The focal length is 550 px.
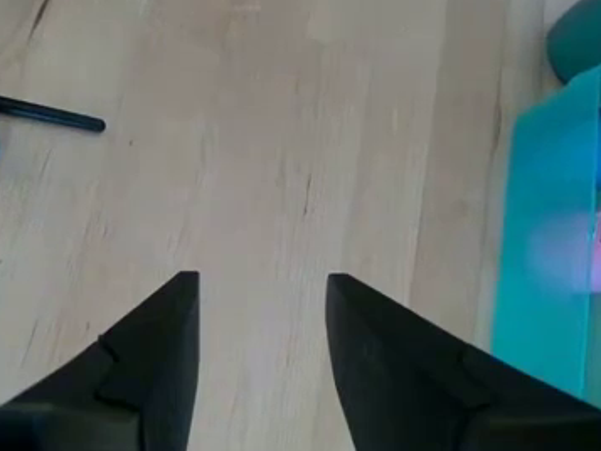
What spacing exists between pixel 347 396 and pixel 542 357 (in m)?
0.249

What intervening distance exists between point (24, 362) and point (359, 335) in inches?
8.17

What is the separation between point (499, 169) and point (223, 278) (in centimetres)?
20.0

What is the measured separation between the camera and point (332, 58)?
331mm

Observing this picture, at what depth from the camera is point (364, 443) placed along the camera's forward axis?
0.091m

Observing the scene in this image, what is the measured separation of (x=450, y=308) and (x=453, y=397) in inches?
11.31

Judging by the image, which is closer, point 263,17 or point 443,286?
point 263,17

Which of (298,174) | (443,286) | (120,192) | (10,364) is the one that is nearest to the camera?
(10,364)

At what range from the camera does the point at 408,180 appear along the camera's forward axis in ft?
1.124

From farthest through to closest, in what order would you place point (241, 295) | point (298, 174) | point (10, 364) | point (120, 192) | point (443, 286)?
point (443, 286) > point (298, 174) > point (241, 295) > point (120, 192) > point (10, 364)

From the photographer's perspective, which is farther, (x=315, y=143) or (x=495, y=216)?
(x=495, y=216)

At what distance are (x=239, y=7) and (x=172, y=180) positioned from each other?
4.40 inches

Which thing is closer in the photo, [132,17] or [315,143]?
[132,17]

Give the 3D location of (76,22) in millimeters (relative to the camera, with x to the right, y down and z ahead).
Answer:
(-117, -107, 269)

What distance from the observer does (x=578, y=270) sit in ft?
0.999

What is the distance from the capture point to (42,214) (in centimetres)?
25.1

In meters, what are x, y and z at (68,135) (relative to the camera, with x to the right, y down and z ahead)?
(-0.117, -0.045, 0.260)

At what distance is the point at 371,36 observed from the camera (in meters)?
0.345

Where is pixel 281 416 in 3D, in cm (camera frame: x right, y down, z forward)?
(-1.1, 9.9, 29.0)

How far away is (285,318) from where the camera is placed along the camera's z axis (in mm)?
298

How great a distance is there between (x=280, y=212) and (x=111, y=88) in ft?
0.369

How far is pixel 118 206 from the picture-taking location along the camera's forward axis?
26.7 centimetres

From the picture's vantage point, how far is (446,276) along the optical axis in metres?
0.345
